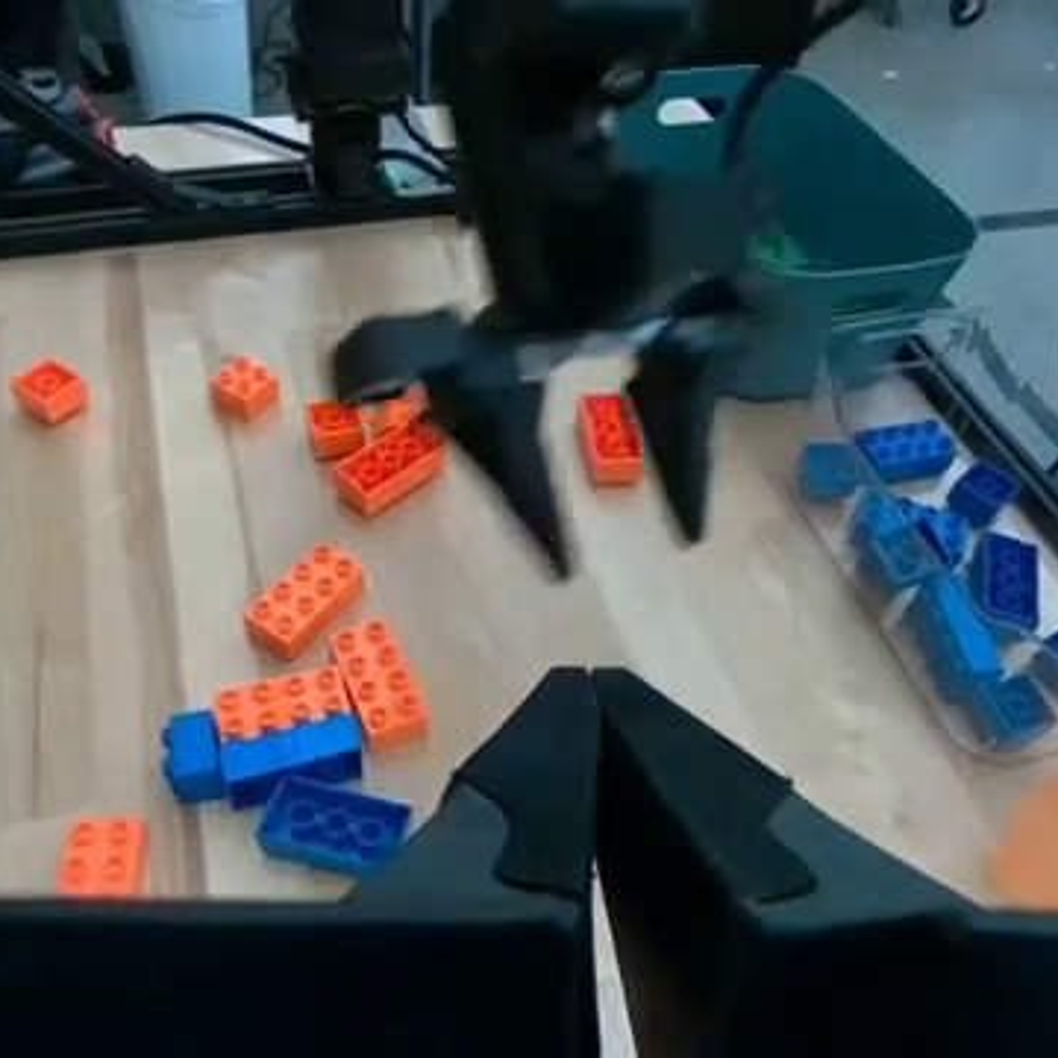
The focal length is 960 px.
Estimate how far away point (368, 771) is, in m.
0.471
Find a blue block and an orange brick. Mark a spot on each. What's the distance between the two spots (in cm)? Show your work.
Blue block: pixel (330, 827), depth: about 43.6 cm
Orange brick: pixel (368, 656), depth: about 49.3 cm
Gap in the image plane: about 7.1 cm
Depth gap = 49.3 - 43.6 = 5.7 cm
Total distance = sqrt(gap in the image plane^2 + depth gap^2) = sqrt(7.1^2 + 5.7^2) = 9.1 cm
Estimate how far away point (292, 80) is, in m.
0.682
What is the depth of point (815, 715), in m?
0.514
